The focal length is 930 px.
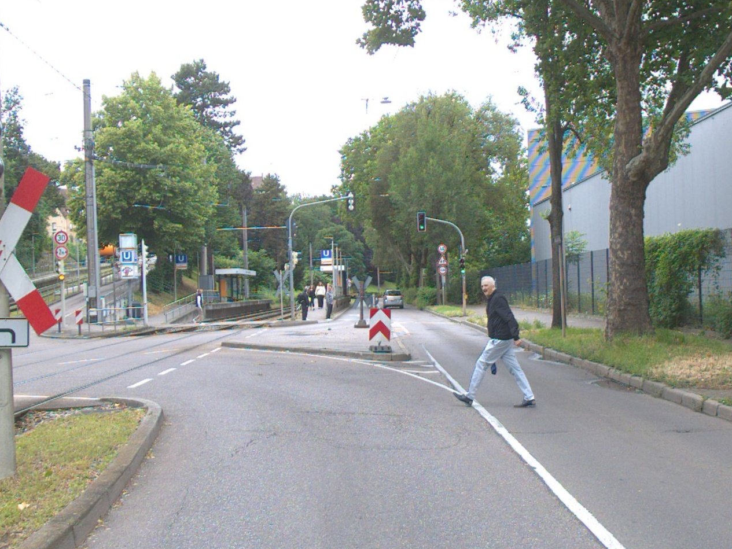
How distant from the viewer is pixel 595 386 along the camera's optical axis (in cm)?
1589

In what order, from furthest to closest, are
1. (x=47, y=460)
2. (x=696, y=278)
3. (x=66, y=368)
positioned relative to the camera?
1. (x=696, y=278)
2. (x=66, y=368)
3. (x=47, y=460)

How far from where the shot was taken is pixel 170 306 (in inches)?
2436

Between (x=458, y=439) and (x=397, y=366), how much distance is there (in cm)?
954

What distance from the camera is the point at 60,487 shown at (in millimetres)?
6823

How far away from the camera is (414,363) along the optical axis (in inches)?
813

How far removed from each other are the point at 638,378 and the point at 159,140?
157ft

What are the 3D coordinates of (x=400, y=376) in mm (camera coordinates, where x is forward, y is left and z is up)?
(17000, -639, -1781)

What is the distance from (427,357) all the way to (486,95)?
57.1m

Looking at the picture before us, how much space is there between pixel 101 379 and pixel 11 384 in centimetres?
154

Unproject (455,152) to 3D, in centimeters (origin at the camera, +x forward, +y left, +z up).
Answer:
(6891, -659, 858)

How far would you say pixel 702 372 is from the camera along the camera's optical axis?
47.3ft

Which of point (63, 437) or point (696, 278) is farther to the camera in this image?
point (696, 278)

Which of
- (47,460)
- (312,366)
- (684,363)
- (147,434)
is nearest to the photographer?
(47,460)

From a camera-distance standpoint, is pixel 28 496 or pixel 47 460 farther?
pixel 47 460

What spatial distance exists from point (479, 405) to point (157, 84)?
167 feet

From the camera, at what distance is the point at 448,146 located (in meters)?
67.7

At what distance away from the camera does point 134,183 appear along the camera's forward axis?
58.2 m

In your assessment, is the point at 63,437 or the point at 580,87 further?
the point at 580,87

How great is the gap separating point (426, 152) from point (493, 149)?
23.6ft

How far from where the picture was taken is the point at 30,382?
672 inches

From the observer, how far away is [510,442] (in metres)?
9.54

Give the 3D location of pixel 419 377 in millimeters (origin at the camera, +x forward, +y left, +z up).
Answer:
(17021, -975, -1788)
